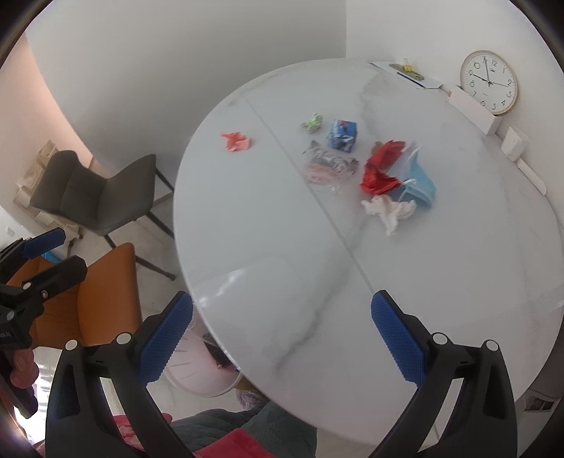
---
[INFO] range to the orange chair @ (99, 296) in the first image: 24.1 in.
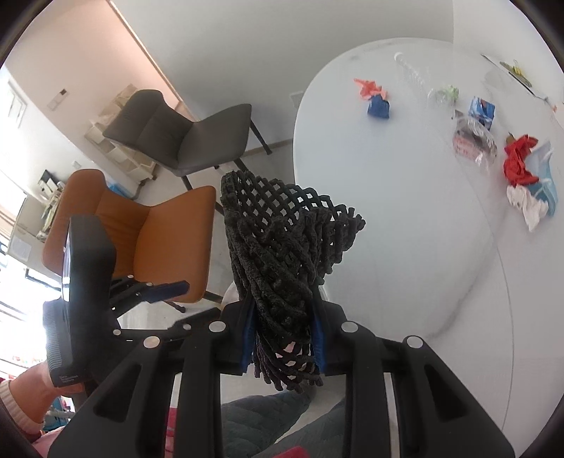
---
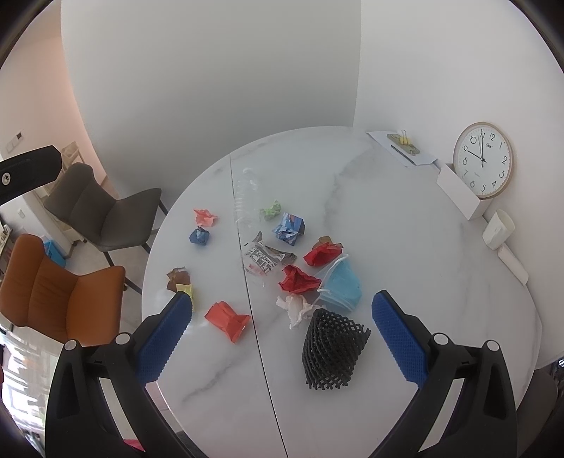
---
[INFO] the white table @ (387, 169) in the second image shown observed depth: 9.9 in.
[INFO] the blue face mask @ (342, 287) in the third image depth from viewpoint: 13.9 in.
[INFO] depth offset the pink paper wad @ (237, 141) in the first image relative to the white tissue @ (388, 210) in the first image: 5.4 in.
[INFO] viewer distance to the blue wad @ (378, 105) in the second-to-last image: 10.7 in.
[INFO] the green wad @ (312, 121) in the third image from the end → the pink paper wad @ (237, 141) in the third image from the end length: 6.5 in.
